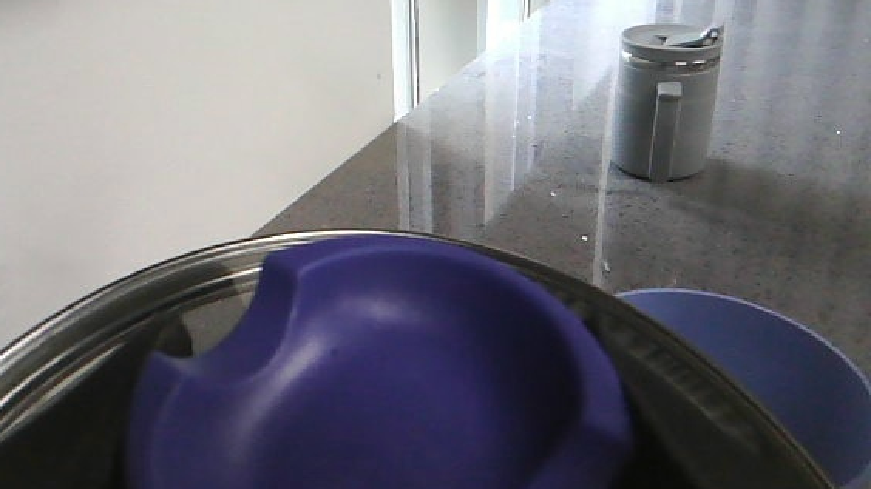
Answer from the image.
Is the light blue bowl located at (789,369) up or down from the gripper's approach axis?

Down

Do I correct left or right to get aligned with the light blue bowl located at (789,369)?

Right

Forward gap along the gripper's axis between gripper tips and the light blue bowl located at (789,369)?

252 mm

